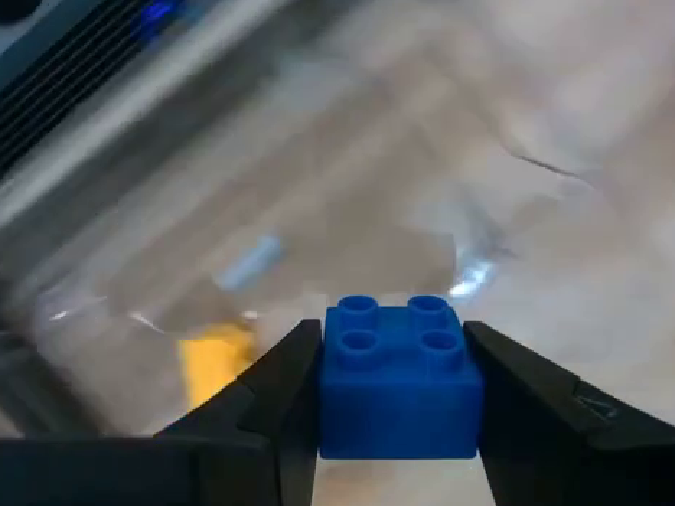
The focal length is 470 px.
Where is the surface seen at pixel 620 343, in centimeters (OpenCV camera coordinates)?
(15.4, 4.9, 24.6)

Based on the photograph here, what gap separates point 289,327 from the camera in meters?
0.251

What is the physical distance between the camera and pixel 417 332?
10.5 centimetres

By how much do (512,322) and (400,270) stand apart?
67mm

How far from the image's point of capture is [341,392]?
0.088 meters

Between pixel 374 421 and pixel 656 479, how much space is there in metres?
0.053

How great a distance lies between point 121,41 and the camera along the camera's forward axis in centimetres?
26.8

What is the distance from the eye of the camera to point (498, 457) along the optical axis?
3.21 inches

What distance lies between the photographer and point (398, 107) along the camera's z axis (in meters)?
0.240

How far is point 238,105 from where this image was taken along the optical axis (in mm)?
241

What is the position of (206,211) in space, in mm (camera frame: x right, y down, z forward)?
(-68, -22, 247)

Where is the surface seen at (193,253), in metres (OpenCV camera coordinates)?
(-0.076, 0.000, 0.249)

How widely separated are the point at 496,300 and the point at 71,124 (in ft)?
0.775

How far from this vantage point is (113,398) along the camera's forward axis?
0.845 ft

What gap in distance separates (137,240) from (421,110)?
0.536 ft

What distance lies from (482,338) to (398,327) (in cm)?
2.0

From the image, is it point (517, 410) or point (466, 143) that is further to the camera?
point (466, 143)

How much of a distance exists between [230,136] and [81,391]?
16.1 centimetres

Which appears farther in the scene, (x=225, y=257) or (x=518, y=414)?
(x=225, y=257)

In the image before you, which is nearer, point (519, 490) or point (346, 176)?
point (519, 490)

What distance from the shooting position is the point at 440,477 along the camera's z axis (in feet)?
0.837
